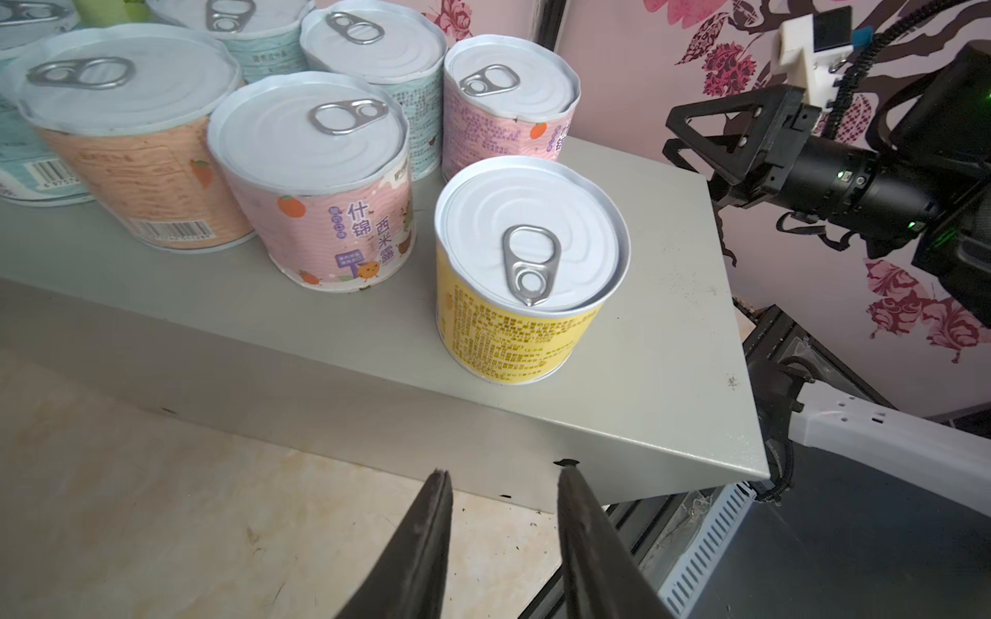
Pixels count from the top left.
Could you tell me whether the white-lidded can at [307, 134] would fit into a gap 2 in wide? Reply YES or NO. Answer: NO.
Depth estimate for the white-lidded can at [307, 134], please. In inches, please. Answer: Maybe 5.4 in.
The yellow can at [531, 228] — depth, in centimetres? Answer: I'd say 13.2 cm.
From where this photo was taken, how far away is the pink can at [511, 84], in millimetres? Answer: Somewhere near 181 mm.
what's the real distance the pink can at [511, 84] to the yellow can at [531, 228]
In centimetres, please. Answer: Roughly 9.4 cm in a straight line.
